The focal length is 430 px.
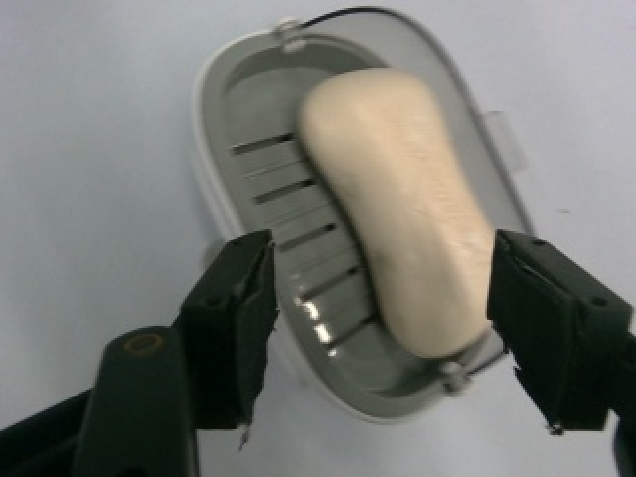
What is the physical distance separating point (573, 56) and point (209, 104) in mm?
173

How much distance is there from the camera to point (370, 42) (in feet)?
0.489

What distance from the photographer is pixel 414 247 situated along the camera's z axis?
0.127m

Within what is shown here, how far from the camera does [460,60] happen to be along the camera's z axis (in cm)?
19.1

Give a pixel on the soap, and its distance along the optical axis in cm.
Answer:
(398, 247), 12.9 cm

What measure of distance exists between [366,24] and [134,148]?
0.337 ft

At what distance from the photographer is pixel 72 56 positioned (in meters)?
0.179

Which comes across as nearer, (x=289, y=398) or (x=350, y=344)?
(x=350, y=344)

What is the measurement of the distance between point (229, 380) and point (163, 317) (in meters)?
0.114

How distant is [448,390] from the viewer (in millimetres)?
136

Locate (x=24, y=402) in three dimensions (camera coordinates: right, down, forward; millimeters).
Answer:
(-110, 62, 169)

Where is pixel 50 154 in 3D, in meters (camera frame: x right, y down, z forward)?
(-0.104, -0.033, 0.176)

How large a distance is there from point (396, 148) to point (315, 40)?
0.046 m

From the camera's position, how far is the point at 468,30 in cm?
19.3

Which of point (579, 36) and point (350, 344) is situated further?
point (579, 36)

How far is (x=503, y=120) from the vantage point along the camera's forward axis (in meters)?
0.192

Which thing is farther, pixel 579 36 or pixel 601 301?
pixel 579 36

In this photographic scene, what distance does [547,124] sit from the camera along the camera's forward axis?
19.3 cm
